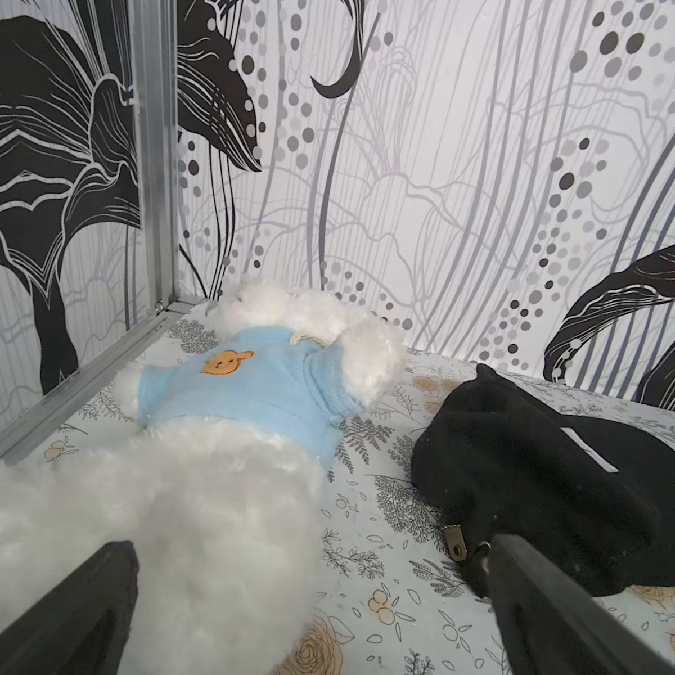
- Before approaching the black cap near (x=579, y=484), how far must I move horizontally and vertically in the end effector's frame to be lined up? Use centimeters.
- 16.4 centimeters to the right, 8.6 centimeters down
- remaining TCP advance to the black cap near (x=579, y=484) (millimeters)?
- 103 millimeters
